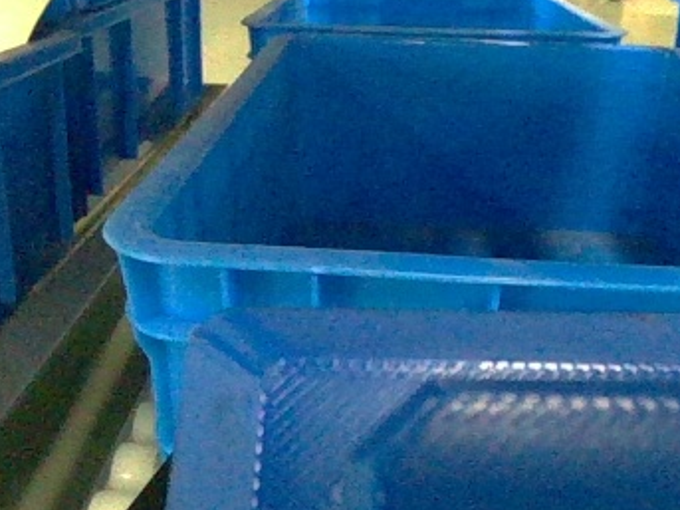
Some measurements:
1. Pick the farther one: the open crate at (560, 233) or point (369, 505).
the open crate at (560, 233)
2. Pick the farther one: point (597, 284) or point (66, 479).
point (66, 479)
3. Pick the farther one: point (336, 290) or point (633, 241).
point (633, 241)
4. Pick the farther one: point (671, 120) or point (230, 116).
point (671, 120)
